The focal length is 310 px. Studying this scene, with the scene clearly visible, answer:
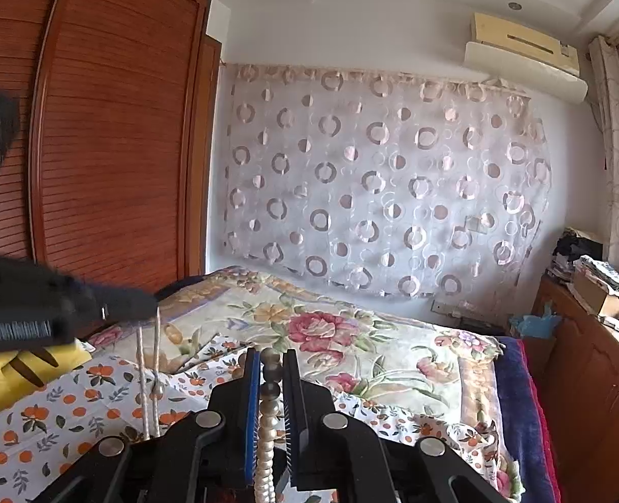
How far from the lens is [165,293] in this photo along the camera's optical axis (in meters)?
1.202

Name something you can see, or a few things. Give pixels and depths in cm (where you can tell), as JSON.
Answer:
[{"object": "wooden wardrobe", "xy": [95, 143], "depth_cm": 80.1}, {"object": "pearl necklace", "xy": [265, 468]}, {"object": "floral quilt", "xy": [354, 341], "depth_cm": 111.8}]

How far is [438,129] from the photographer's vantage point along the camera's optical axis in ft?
5.820

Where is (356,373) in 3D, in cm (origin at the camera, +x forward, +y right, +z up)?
(93.4, 15.5, -38.0)

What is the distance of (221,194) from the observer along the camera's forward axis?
2323 mm

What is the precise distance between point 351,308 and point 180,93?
1204 millimetres

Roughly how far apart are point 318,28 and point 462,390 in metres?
2.332

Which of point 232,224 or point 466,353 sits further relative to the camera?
point 232,224

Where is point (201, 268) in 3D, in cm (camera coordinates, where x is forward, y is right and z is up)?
(238.0, -85.1, -12.8)

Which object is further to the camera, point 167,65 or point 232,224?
point 232,224

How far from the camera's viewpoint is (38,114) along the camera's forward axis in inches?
22.01

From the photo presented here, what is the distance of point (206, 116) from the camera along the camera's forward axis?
208.9 centimetres

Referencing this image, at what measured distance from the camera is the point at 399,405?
0.789 metres

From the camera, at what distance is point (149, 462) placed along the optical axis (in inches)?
2.31

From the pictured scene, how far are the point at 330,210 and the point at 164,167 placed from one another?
3.936ft

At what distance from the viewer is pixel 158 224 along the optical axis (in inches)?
46.77

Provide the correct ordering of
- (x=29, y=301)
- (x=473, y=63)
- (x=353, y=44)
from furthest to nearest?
(x=353, y=44), (x=473, y=63), (x=29, y=301)

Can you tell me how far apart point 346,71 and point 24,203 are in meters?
1.969
